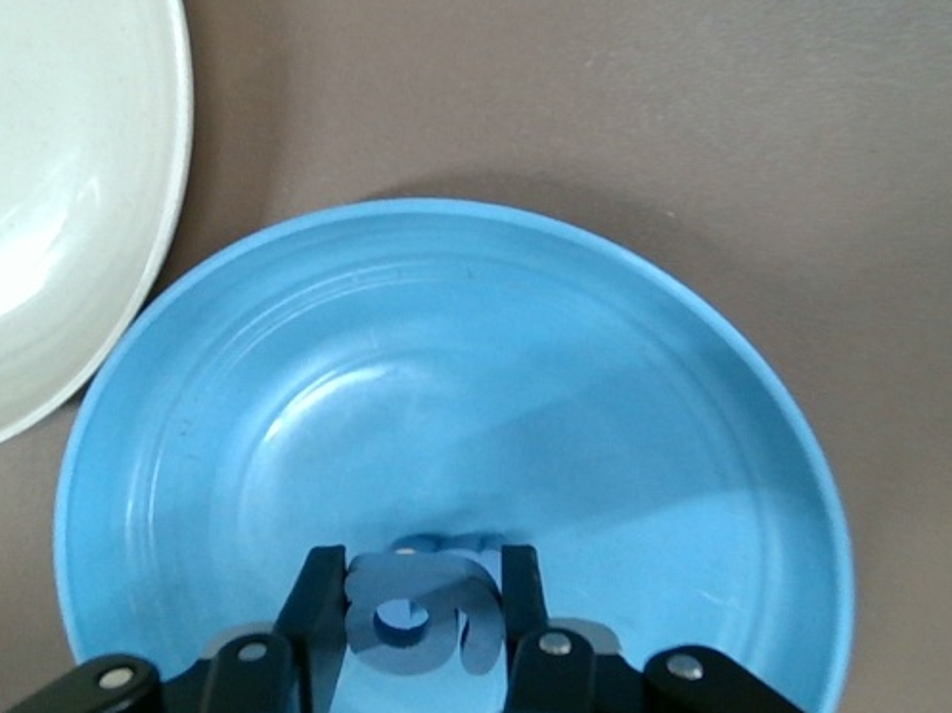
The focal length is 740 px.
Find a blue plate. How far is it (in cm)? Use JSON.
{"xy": [374, 374], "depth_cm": 19.9}
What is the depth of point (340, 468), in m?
0.21
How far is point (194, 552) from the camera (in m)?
0.21
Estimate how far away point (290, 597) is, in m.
0.14
